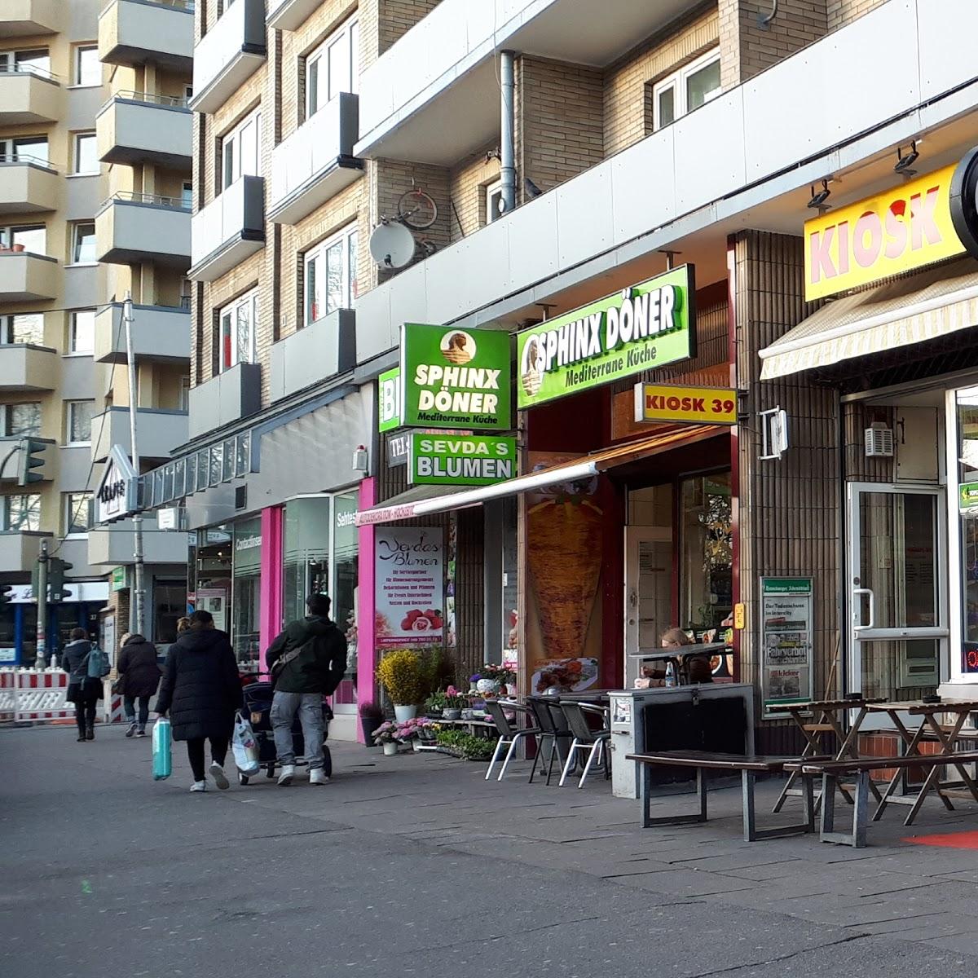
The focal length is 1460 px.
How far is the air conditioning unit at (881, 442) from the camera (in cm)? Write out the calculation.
Opposite edges: (878, 422), (878, 458)
Actual span ≈ 30.4 cm
Span in pixels = 458 - 422 = 36 px
Depth = focal length · actual span / span in pixels = 1460 · 30.4 / 36 = 1232.9 cm
